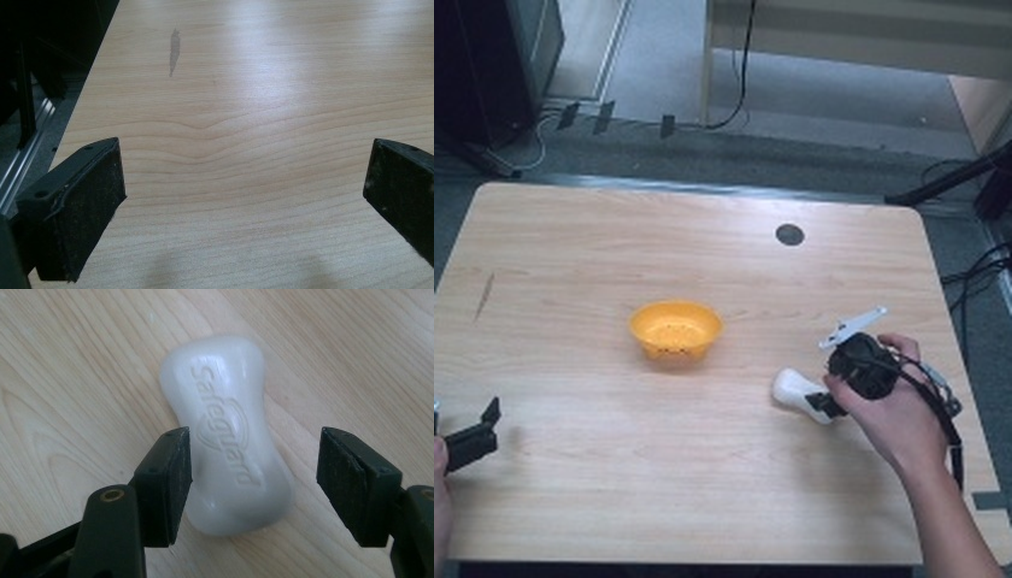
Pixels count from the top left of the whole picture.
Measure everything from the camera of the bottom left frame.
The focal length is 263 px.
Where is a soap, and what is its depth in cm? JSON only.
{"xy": [231, 434], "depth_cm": 11.2}
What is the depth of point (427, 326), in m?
0.147
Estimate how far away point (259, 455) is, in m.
0.113
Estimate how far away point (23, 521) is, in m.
0.138
